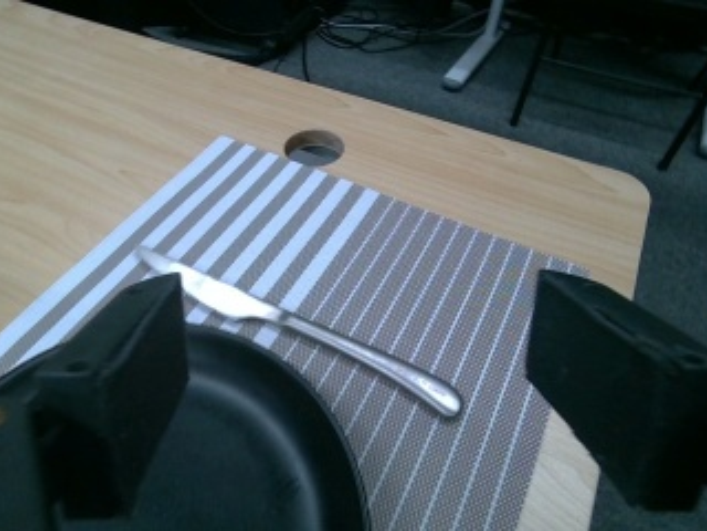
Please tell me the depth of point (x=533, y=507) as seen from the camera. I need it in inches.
9.2 in

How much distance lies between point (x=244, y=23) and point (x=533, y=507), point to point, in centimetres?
174.9 cm

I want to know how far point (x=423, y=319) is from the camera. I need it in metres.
0.296 m

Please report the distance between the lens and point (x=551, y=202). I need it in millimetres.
365 mm

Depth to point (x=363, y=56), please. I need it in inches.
69.2 in

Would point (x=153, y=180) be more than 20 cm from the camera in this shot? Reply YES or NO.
YES

